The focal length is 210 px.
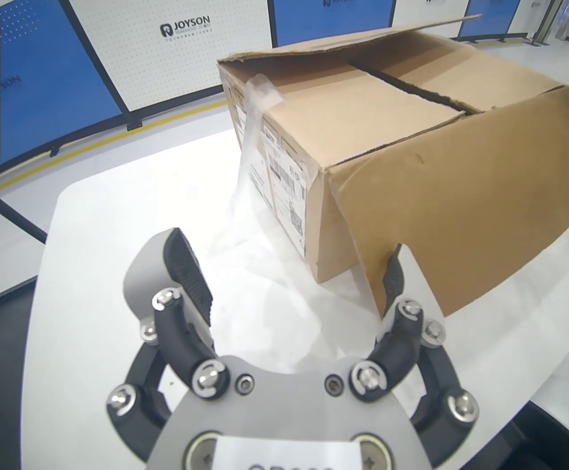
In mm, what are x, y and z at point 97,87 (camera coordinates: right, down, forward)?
(-1593, -1228, 1622)

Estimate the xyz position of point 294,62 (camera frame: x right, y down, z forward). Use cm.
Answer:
(0.5, -19.2, 22.9)

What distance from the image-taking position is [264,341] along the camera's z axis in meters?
0.216

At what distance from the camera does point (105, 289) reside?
261mm

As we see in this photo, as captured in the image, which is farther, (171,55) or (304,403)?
(171,55)

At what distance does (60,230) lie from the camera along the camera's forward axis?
12.85 inches

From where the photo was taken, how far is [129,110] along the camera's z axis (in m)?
1.856

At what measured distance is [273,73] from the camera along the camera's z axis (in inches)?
8.39

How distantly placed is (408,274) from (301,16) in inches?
114.22

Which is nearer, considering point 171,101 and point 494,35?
point 171,101

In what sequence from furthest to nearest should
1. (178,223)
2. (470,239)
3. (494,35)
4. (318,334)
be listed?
(494,35), (178,223), (318,334), (470,239)

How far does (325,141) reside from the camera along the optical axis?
13.4cm

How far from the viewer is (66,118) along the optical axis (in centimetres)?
165.3

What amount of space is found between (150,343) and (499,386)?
293mm

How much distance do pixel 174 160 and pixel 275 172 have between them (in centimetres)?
31.1

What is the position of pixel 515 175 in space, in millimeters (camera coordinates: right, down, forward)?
(170, -45, 146)

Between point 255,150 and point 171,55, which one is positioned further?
point 171,55

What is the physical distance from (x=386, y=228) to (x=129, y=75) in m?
2.496

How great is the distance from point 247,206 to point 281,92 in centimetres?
17.3

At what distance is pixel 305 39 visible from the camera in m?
2.167

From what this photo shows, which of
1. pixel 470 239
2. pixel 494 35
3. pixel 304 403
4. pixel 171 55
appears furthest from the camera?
pixel 494 35

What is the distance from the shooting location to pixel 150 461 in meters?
0.045

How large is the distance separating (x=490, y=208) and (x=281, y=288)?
0.201 metres
